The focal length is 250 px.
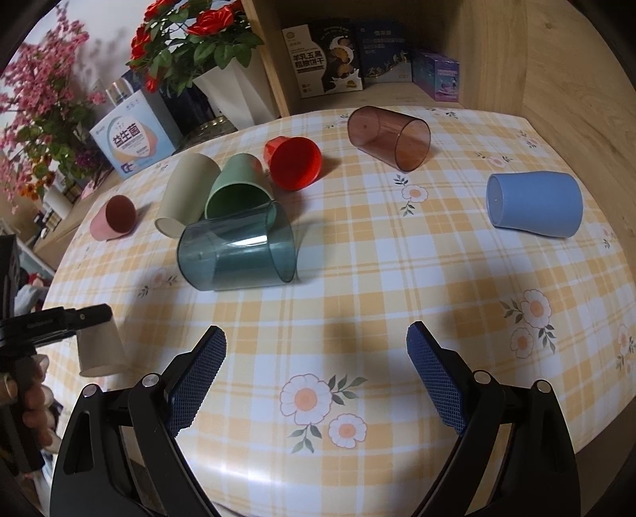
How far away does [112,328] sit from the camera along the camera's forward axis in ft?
0.576

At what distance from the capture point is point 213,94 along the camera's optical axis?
39.3 centimetres

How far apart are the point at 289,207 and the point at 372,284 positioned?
0.442 feet

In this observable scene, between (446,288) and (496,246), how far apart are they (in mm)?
78

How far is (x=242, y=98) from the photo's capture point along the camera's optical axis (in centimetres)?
40.4

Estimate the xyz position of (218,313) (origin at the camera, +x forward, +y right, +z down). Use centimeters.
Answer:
(21.6, -9.0, 4.6)

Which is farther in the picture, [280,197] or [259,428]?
[280,197]

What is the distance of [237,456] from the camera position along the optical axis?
0.139m

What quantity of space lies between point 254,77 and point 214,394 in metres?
0.524

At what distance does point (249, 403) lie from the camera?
164 mm

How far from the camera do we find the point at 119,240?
13.60 inches

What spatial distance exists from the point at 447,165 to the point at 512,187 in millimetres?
119

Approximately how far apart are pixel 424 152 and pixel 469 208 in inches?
3.82

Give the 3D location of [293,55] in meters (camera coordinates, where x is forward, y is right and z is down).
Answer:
(0.456, -0.052, -0.531)

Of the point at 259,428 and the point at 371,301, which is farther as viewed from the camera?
the point at 371,301

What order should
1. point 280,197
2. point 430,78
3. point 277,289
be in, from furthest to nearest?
point 430,78 > point 280,197 > point 277,289

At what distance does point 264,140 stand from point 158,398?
0.434 m

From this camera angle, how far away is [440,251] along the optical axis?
203 mm

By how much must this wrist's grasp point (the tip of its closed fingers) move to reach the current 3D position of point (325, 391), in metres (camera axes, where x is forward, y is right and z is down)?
(0.031, 0.007, 0.055)

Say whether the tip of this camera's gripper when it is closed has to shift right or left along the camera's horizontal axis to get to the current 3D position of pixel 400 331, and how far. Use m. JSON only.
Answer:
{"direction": "right", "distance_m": 0.064}

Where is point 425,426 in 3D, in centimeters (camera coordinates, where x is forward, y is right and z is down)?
(13.0, 7.7, 11.1)

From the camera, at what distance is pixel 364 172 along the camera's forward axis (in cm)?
28.6

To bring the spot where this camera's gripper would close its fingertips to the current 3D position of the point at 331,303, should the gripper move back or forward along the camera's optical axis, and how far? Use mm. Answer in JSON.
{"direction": "forward", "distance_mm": 70}

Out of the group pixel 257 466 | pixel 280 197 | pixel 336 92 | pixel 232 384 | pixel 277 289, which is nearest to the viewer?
pixel 257 466

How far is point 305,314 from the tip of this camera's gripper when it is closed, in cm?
7.0

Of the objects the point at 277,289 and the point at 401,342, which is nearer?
the point at 401,342

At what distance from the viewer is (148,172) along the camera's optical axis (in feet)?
1.609
